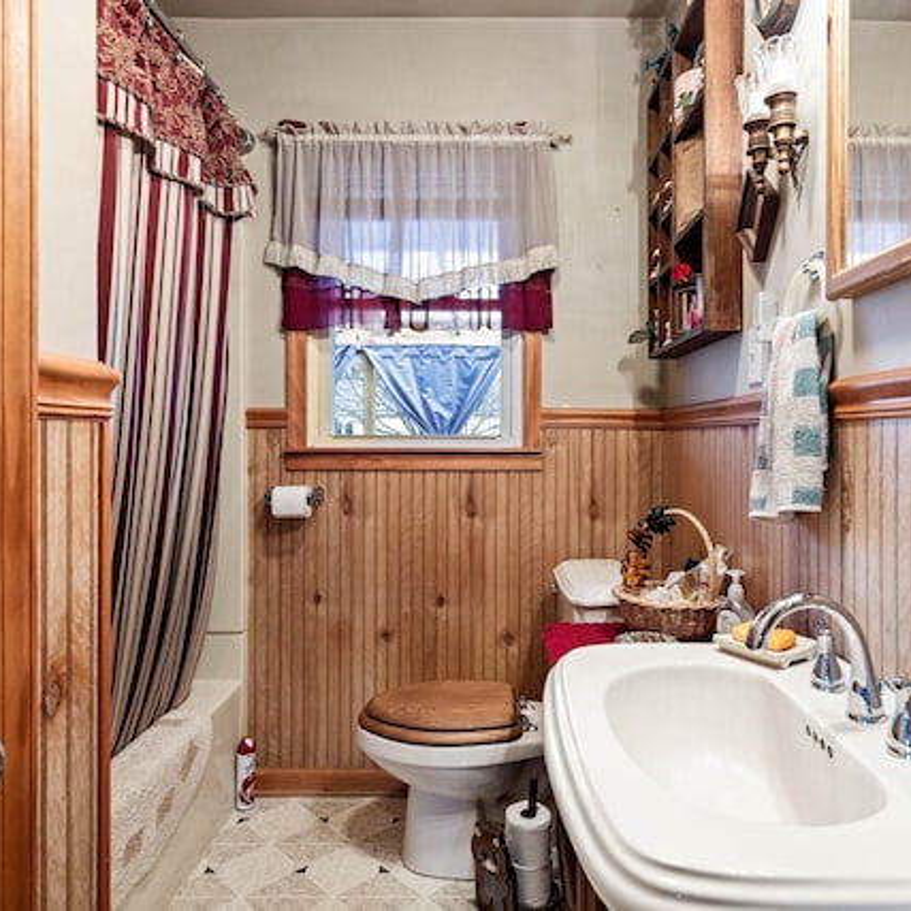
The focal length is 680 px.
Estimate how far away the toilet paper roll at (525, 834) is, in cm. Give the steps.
Endpoints: (527, 800), (527, 868)
Physical span ≈ 16.2 cm
Span in the image = 868 - 800 = 68 px
Depth = focal length · physical span / span in the image = 680 · 16.2 / 68 = 162.0 cm
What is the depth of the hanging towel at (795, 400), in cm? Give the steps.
Endpoints: (810, 310), (783, 516)
Physical span ≈ 35.5 cm
Span in the image = √((810 - 783)² + (516 - 310)²) = 208 px
Depth = focal length · physical span / span in the image = 680 · 35.5 / 208 = 116.1 cm
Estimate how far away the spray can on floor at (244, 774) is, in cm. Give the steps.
Endpoints: (246, 736), (244, 812)
Physical span ≈ 24.8 cm
Span in the image = √((246 - 244)² + (812 - 736)²) = 76 px
Depth = focal length · physical span / span in the image = 680 · 24.8 / 76 = 221.9 cm
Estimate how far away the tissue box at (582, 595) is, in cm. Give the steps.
Endpoints: (552, 581), (621, 581)
Physical span ≈ 19.2 cm
Span in the image = 621 - 552 = 69 px
Depth = focal length · physical span / span in the image = 680 · 19.2 / 69 = 189.2 cm
